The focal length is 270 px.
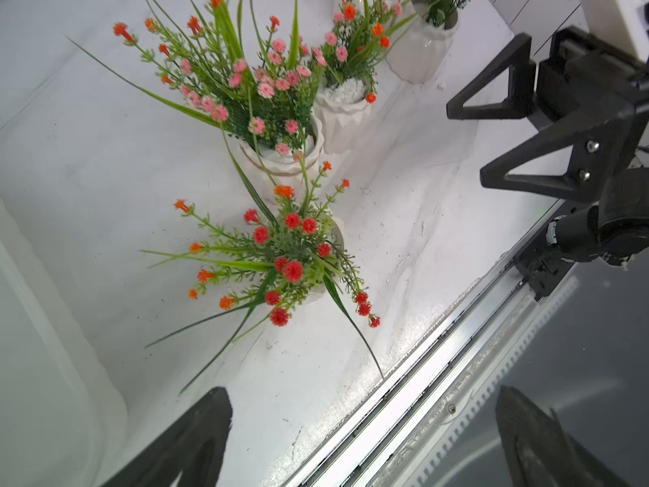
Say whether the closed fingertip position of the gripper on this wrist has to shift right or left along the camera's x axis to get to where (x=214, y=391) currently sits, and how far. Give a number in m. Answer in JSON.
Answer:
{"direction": "left", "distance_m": 0.047}

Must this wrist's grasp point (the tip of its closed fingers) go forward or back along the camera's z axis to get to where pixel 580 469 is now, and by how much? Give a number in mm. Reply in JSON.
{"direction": "back", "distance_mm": 40}

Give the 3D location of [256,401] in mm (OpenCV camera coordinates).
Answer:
(-67, 150, 287)

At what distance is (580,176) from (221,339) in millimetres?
334

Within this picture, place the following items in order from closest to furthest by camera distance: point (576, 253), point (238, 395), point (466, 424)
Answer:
point (238, 395) < point (466, 424) < point (576, 253)

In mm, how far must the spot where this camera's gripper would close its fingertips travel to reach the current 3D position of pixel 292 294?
93

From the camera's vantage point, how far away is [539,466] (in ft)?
0.213

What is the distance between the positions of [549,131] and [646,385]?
500mm

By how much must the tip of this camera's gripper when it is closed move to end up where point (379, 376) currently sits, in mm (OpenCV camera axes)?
(53, 94, 217)

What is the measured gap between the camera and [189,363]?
0.286 metres

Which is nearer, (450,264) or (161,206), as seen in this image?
(161,206)

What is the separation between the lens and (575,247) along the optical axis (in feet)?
1.138

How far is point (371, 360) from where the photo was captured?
0.314 meters

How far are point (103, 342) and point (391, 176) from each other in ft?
1.171

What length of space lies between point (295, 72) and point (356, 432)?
0.330 m

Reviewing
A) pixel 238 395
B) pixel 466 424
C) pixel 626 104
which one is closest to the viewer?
pixel 626 104

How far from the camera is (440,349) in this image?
33.1 cm

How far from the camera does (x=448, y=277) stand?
35.3cm

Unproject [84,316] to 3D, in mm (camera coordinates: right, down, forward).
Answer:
(-219, 64, 283)

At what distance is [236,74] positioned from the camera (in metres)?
0.198

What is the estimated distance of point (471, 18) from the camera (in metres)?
0.482

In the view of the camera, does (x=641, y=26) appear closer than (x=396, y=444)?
Yes

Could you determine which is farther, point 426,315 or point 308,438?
point 426,315

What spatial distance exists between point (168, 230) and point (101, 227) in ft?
0.189

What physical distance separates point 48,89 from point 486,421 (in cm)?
60.3

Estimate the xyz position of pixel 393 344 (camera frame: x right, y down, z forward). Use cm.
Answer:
(8.5, 11.5, 32.2)

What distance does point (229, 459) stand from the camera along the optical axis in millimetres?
273
